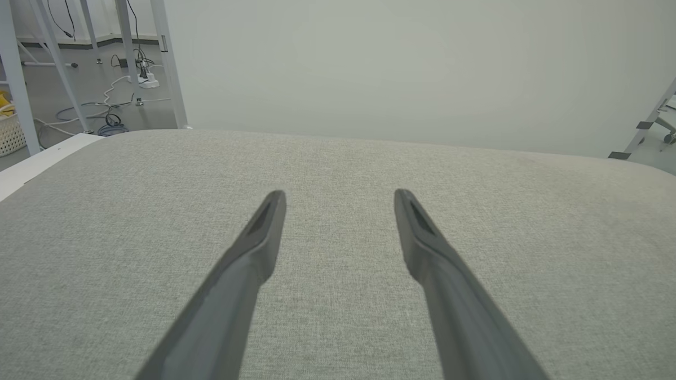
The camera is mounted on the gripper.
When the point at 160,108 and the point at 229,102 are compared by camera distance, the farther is the point at 160,108.
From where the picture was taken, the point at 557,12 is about 0.541 meters away.
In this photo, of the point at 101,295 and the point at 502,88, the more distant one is the point at 502,88.
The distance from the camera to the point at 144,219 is 0.260 meters.
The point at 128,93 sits 1.534 meters from the camera.
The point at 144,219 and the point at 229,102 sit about 0.476 meters from each other.
